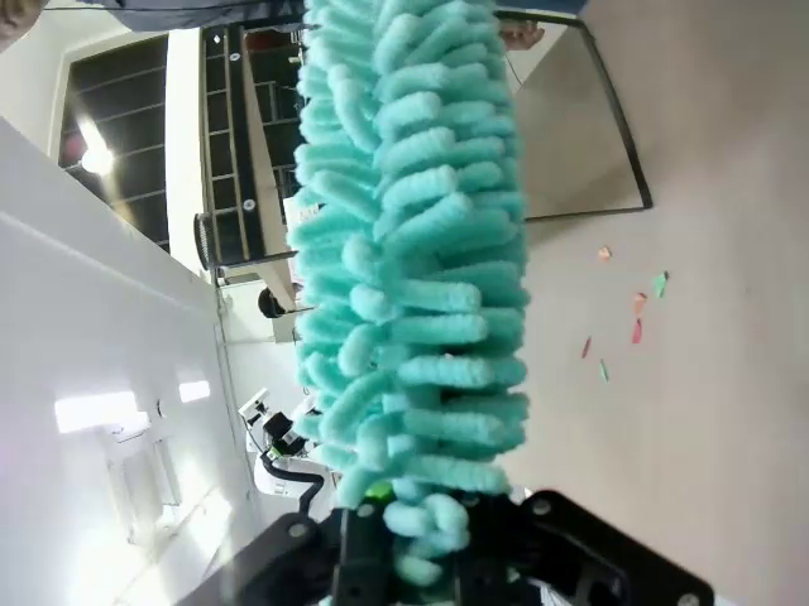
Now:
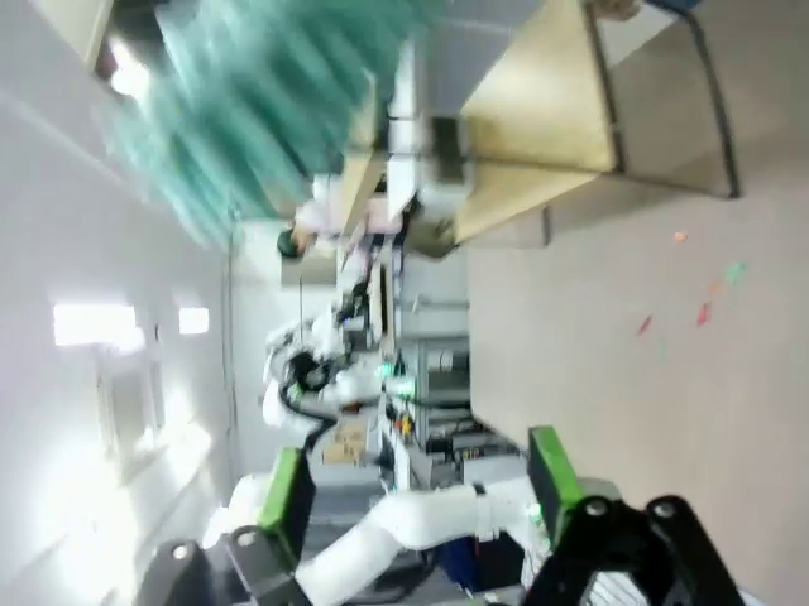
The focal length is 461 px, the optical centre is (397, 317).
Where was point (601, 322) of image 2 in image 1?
[554, 347]
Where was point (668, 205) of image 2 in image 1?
[588, 224]
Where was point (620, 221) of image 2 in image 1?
[550, 246]
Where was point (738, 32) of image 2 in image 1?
[621, 29]
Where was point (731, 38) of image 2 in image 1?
[615, 38]
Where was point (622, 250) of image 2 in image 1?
[558, 274]
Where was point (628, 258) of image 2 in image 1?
[565, 281]
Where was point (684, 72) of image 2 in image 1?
[578, 85]
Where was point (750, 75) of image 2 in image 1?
[640, 74]
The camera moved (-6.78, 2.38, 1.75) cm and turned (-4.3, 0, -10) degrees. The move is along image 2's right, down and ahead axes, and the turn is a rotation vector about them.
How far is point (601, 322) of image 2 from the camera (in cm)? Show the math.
Same point in image 1: (554, 347)
Lens distortion: too large to triangulate
Depth by eye ≈ 56.6 cm
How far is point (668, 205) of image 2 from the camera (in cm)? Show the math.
Same point in image 1: (588, 224)
Lens distortion: too large to triangulate
Depth by eye ≈ 40.4 cm
